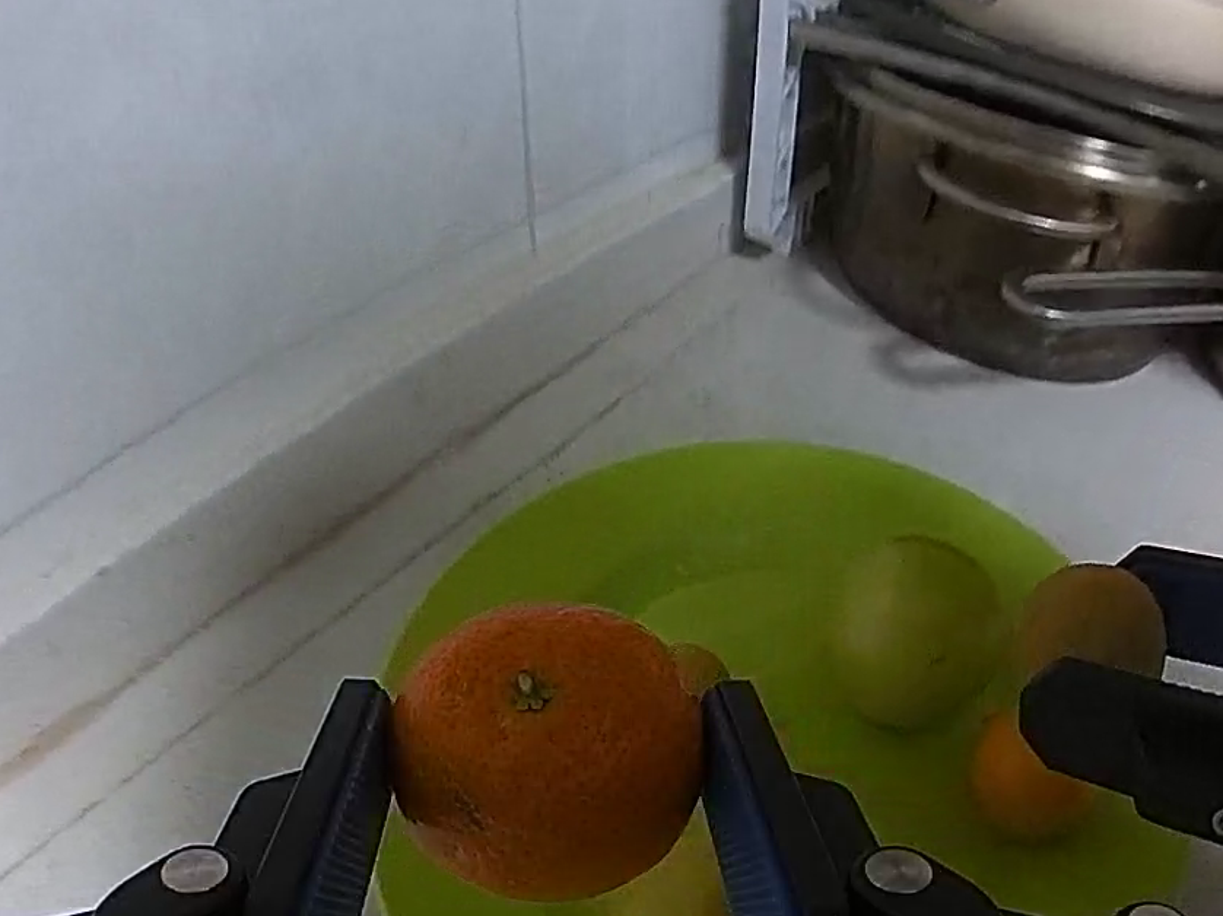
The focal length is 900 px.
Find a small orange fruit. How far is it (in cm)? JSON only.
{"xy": [550, 724], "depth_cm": 9.9}
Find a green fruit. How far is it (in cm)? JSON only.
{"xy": [915, 626], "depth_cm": 20.3}
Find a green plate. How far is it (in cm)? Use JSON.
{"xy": [720, 546], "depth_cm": 27.3}
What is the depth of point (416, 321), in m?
0.303
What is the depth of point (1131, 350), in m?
0.331
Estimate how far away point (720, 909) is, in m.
0.147
